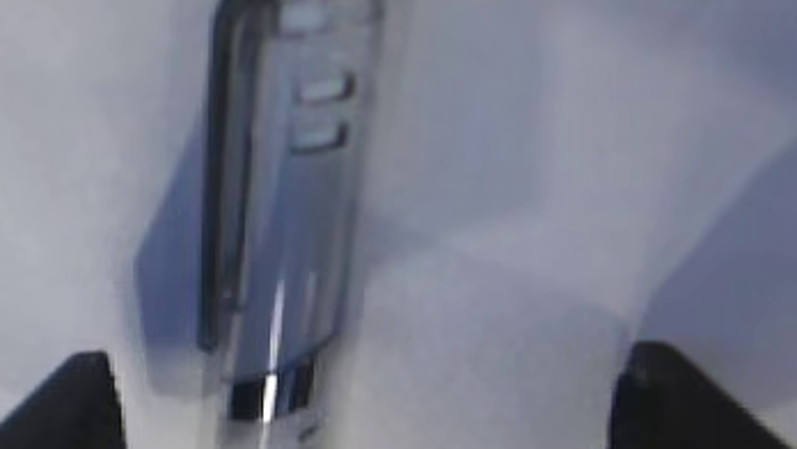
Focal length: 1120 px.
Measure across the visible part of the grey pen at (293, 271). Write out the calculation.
Physical size ≈ 1.5 cm
Edge pixels: (205, 260), (346, 279)
Apparent size = √((346 - 205)² + (279 - 260)²) = 142 px
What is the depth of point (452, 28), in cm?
10.7
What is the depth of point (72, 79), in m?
0.114
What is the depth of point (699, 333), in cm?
11.9
